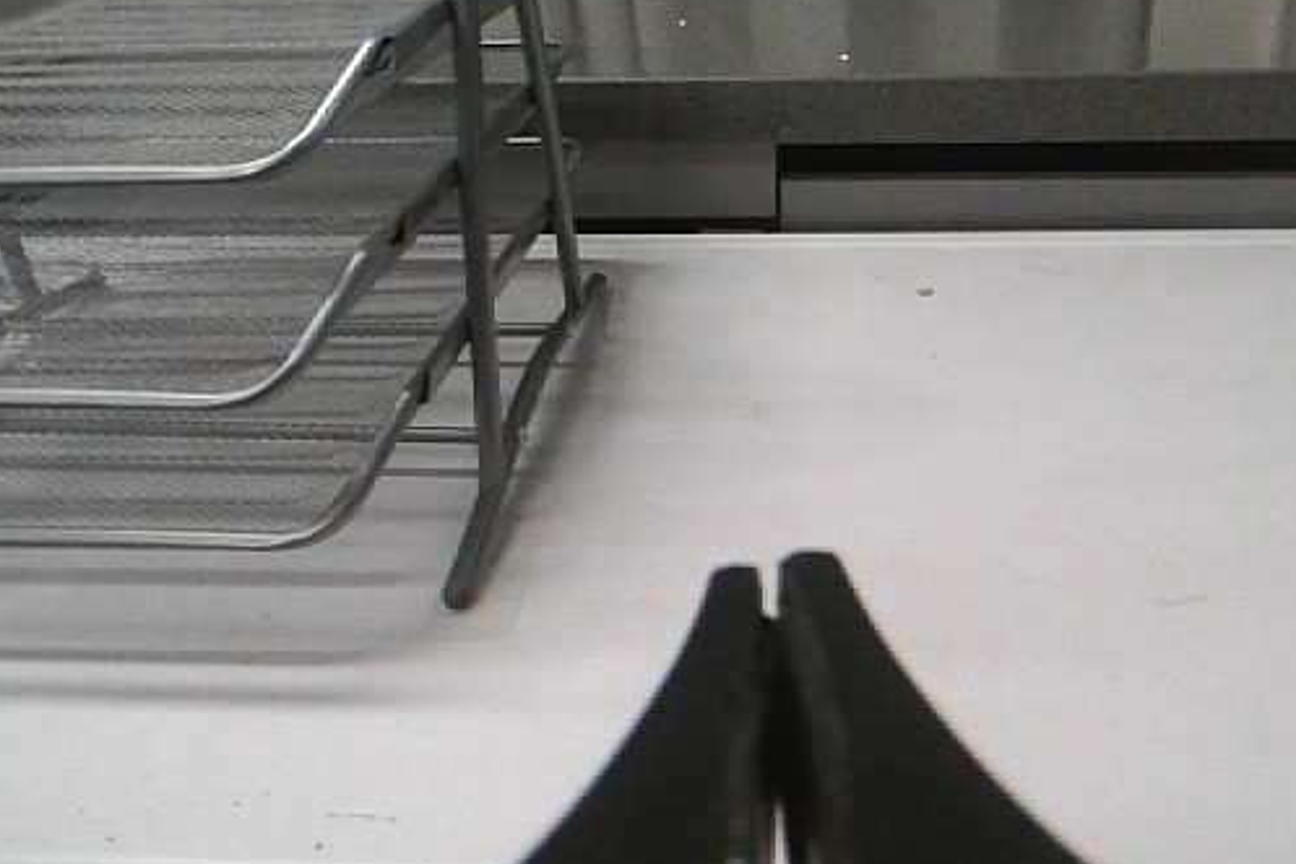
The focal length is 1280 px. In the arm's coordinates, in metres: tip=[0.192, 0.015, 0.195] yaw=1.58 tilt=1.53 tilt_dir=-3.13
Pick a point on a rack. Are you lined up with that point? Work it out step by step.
Rack: pixel (154, 92)
Spot straight below the gripper: below the picture
Error right in the picture ≈ -0.228 m
Error up in the picture ≈ 0.366 m
Picture right, in the arm's axes = (cos(yaw), sin(yaw)) = (cos(1.58), sin(1.58)) = (-0.009, 1.000)
Picture up, in the arm's axes = (-sin(yaw), cos(yaw)) = (-1.000, -0.009)
Move = error right · picture right + error up · picture up = -0.228 · (-0.009, 1.000) + 0.366 · (-1.000, -0.009) = (-0.364, -0.231) m
Target = tip + move = (0.192, 0.015) + (-0.364, -0.231) = (-0.172, -0.216) m
Distance to move = √((-0.364)² + (-0.231)²) = 0.431 m
Lined up (within 0.02 m)? 0.431 ≥ 0.02, so no
